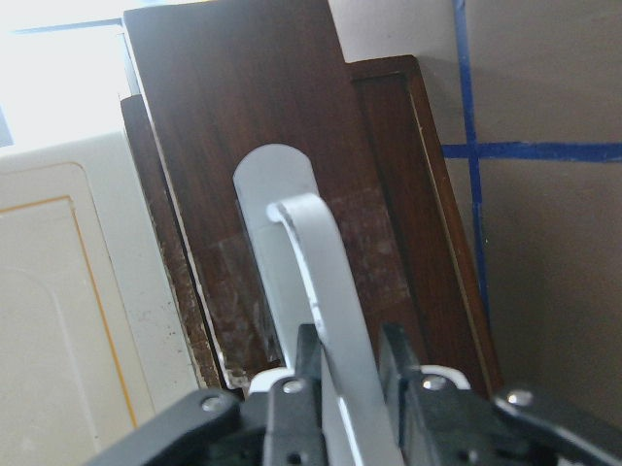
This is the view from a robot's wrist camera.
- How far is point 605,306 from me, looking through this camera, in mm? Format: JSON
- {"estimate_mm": 238}
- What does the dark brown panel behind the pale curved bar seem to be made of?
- It seems to be made of wood or a wood-look material.
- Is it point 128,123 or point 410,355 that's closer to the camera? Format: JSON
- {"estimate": "point 410,355"}
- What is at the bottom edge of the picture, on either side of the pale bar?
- They are the dark fingers of a robot gripper.
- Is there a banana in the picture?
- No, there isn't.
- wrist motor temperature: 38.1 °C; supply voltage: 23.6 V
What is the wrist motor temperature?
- 38.1 °C
